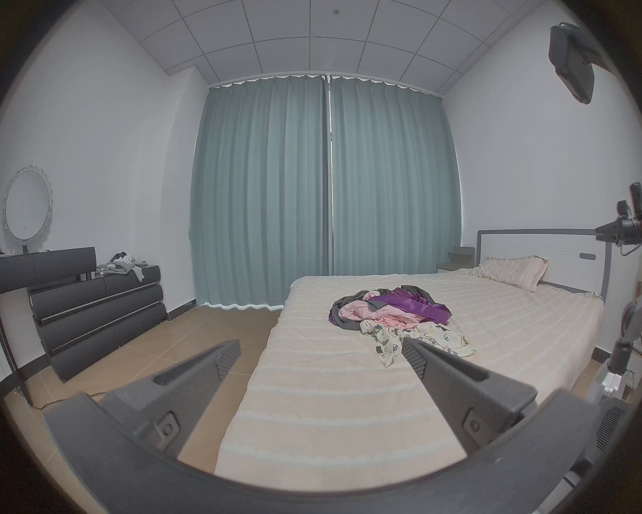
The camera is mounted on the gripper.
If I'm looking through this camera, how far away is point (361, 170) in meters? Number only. 1.7
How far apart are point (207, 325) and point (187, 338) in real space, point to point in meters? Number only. 0.3
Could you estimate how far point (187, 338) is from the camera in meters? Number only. 1.1
